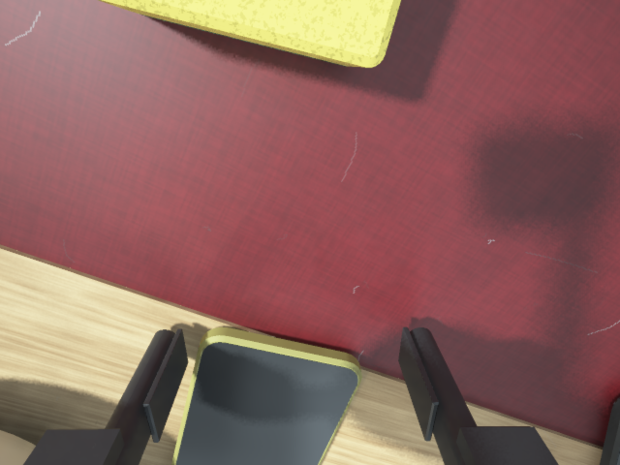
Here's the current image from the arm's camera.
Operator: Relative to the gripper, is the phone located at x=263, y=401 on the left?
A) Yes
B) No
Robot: A
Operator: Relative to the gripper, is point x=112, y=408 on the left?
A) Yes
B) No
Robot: A
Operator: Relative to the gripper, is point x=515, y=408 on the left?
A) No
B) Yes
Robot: A
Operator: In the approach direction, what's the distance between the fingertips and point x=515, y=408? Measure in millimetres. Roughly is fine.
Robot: 12 mm
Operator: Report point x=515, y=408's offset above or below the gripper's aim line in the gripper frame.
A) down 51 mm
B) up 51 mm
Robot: A
